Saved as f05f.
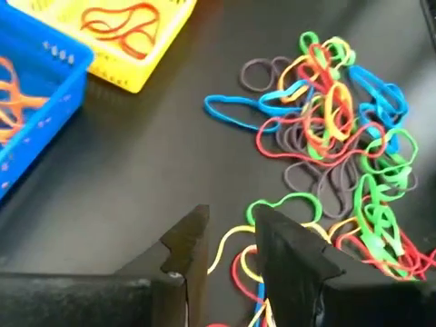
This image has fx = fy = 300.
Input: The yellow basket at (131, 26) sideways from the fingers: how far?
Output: I'd say 3.0 inches to the left.
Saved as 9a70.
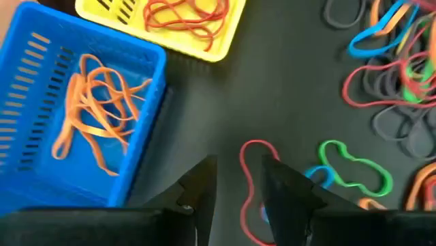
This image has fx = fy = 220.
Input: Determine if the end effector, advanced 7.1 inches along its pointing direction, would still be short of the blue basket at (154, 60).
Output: no
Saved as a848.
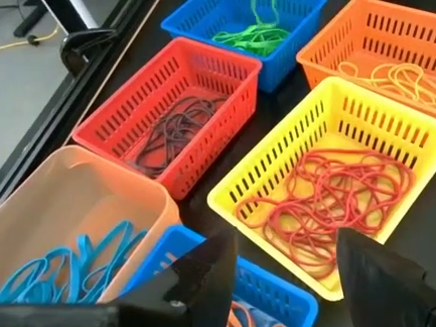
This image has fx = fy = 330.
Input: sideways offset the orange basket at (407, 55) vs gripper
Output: Close to 5.6 inches to the right.
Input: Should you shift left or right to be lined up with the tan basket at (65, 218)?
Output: Left.
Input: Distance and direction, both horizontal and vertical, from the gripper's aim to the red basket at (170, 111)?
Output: 4.3 inches to the left and 0.3 inches up.
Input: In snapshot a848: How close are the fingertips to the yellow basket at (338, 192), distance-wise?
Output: It measures 6.9 inches.
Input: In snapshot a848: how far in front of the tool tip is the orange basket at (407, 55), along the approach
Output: 10.4 inches ahead.
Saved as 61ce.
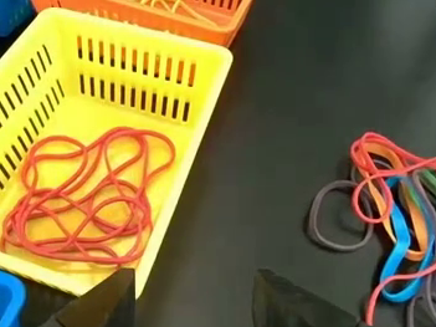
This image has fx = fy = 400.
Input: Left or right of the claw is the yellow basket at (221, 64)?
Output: Easy: right.
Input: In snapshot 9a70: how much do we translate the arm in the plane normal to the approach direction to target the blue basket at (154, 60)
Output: Shift 2.4 inches to the left and 1.7 inches up.
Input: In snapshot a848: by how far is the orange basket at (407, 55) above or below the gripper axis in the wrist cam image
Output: Looks like 2.6 inches up.
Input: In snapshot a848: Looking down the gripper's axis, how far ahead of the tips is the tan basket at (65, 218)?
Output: About 6.6 inches along the axis.
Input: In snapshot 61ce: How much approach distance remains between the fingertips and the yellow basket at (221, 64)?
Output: About 5.2 inches.
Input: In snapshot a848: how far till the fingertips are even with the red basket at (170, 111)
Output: That'd be 10.6 inches.
